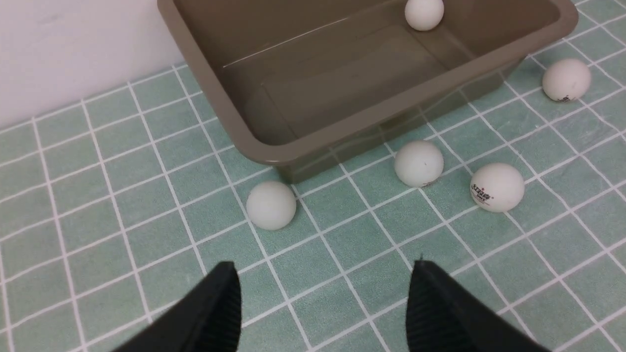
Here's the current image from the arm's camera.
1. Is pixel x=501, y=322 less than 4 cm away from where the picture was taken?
no
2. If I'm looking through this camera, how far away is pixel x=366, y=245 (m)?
0.357 m
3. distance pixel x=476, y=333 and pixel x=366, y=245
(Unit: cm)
27.9 cm
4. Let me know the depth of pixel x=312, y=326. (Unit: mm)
323 mm
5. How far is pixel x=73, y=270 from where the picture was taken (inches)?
13.8 in
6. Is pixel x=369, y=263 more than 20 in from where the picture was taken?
no
